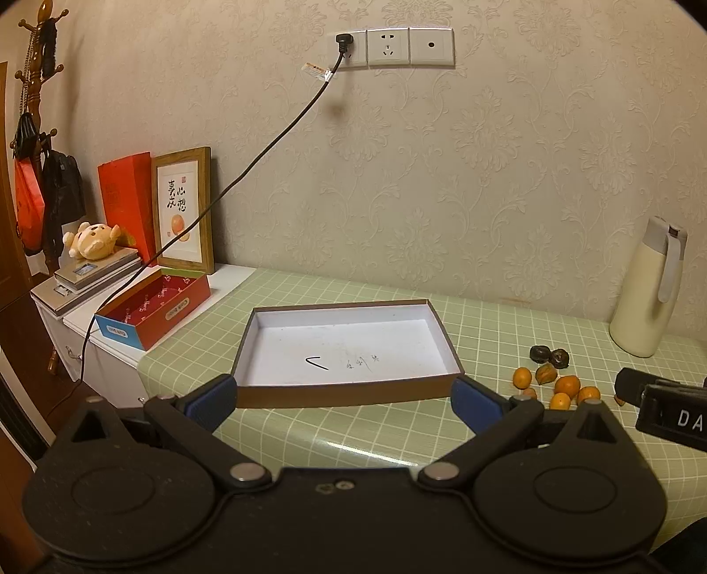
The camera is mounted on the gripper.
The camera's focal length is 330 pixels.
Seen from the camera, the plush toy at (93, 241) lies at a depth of 78.6 cm.
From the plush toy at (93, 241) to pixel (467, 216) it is 105.2 cm.
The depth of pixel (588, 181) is 49.2 cm.
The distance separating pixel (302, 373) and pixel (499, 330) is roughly 37.5 cm.
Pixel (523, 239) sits 60.4 cm from the camera.
